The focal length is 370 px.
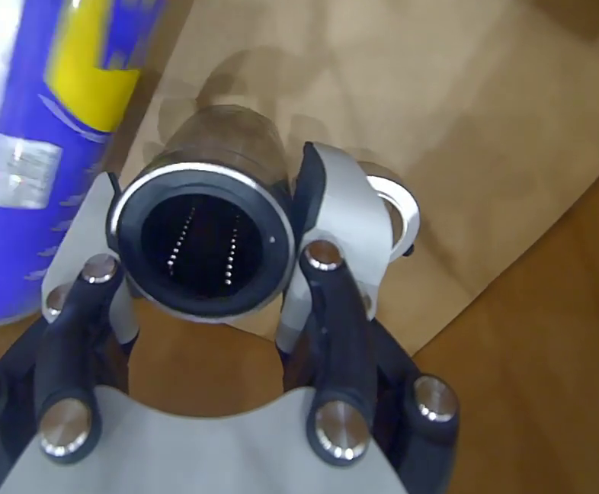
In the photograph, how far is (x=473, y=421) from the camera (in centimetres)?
19.0

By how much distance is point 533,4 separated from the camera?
0.124 m

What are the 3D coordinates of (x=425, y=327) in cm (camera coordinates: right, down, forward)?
(6.5, 4.3, 22.1)

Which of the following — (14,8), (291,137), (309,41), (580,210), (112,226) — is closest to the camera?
(14,8)

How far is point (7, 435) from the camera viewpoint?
62 mm

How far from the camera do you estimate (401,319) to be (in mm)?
217

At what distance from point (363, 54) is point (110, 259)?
11.2 cm

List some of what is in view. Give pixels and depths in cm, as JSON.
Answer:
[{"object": "cardboard box", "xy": [430, 40], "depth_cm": 12.9}, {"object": "blue-and-yellow spray can", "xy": [26, 94], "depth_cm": 6.9}, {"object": "short metal cylinder", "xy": [209, 247], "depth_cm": 10.0}]

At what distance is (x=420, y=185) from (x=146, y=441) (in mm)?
142

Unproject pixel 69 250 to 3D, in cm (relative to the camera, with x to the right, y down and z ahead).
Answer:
(-5.8, 0.2, 8.3)

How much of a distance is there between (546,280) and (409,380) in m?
0.129

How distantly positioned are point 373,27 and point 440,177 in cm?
6.9

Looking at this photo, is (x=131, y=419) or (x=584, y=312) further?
(x=584, y=312)

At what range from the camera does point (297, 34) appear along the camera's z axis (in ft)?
0.405

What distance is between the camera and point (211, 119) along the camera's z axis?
11.7 centimetres

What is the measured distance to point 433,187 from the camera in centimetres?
16.7

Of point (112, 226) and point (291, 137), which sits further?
point (291, 137)

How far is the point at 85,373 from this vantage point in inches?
2.57
